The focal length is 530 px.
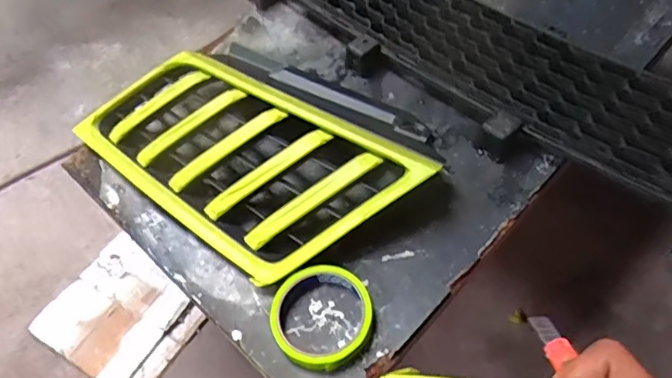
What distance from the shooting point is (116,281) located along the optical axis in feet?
3.200

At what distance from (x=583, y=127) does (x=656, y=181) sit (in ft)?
0.313

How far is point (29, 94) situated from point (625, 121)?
4.295ft

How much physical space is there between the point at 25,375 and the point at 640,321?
0.974 m

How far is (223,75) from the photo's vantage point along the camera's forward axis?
624mm

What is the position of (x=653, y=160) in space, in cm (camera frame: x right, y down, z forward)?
(31.0, -2.8, 52.3)

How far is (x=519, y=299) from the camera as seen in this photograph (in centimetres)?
83.8

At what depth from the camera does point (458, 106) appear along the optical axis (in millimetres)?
616

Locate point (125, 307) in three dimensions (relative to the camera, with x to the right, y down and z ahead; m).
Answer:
(-0.369, 0.209, 0.938)

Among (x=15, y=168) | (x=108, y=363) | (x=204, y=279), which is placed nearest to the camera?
(x=204, y=279)

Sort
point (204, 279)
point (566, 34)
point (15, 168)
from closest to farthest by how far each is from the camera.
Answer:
point (204, 279) → point (566, 34) → point (15, 168)

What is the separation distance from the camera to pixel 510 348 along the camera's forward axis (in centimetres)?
86.6

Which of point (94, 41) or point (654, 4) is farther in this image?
point (94, 41)

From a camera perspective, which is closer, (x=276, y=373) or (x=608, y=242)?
(x=276, y=373)

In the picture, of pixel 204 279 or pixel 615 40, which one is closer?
pixel 204 279

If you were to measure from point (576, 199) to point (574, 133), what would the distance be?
0.775 ft

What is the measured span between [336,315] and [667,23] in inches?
21.66

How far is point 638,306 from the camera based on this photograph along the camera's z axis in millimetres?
777

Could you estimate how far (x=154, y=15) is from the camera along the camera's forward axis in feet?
4.895

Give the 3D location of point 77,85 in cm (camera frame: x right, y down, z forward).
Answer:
(-63.6, -25.4, 131.2)

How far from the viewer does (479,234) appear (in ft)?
1.756

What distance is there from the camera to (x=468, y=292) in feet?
2.837

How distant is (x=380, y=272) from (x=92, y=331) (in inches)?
24.78
